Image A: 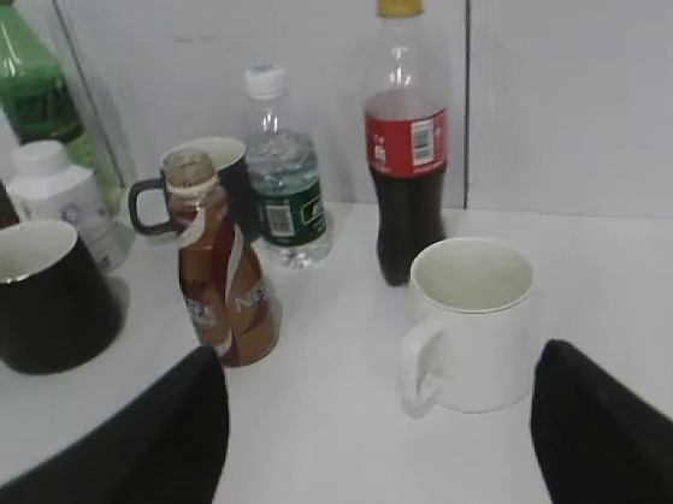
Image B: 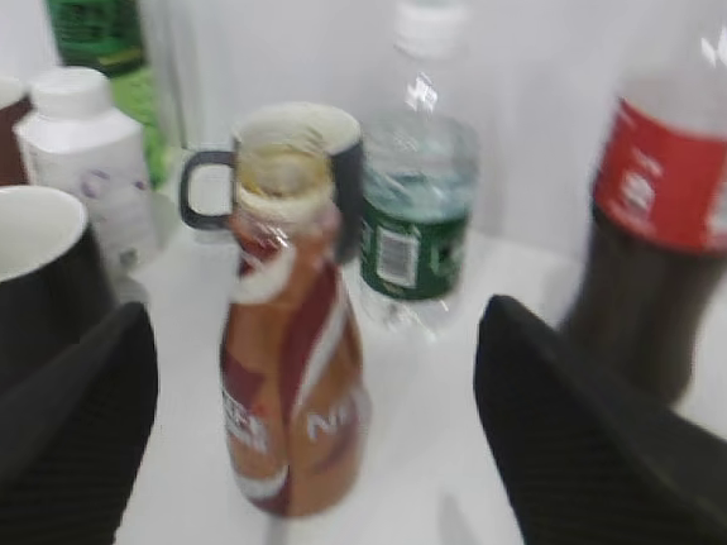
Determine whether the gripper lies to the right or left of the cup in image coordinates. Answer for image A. left
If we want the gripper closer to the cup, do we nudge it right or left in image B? left
